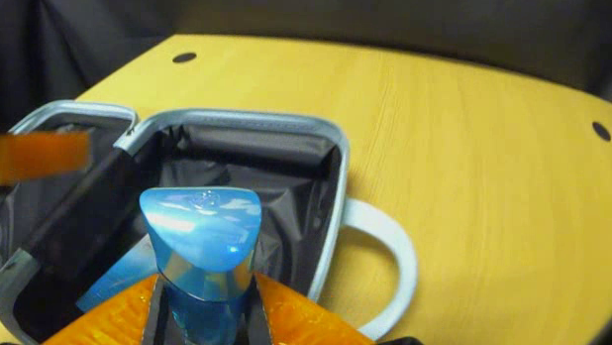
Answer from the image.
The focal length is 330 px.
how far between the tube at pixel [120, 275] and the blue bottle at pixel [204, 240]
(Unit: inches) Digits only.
8.8

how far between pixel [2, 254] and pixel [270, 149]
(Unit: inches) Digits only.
12.3

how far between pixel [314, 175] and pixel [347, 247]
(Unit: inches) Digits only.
3.6

